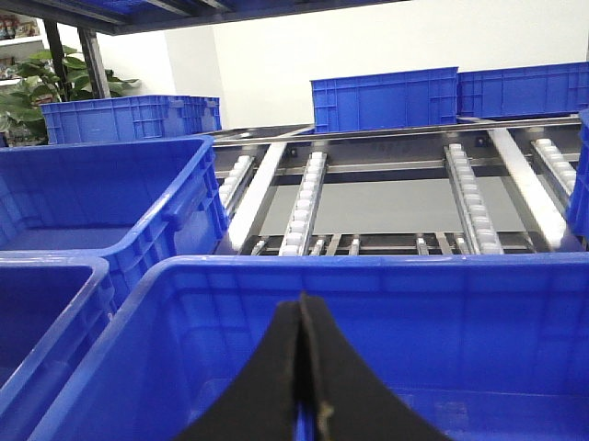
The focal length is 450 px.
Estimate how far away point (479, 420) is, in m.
0.428
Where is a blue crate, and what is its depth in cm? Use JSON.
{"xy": [414, 98], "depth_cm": 139.0}
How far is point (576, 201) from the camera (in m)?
0.646
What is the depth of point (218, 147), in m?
1.106
